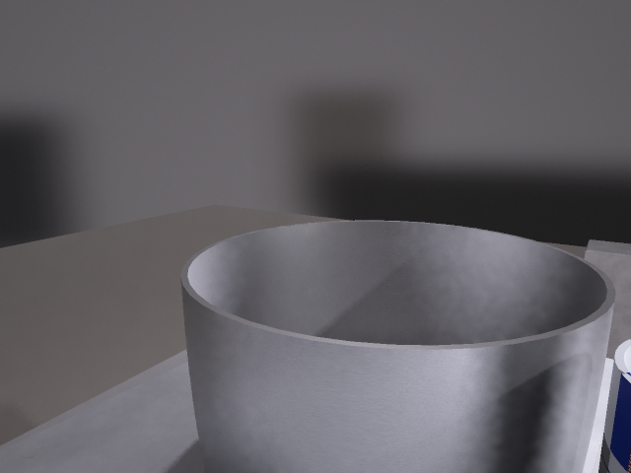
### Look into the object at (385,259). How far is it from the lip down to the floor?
13.6 centimeters

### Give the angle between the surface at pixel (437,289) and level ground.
88 deg

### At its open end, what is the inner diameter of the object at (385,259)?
25.1 centimeters

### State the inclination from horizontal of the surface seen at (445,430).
89 deg

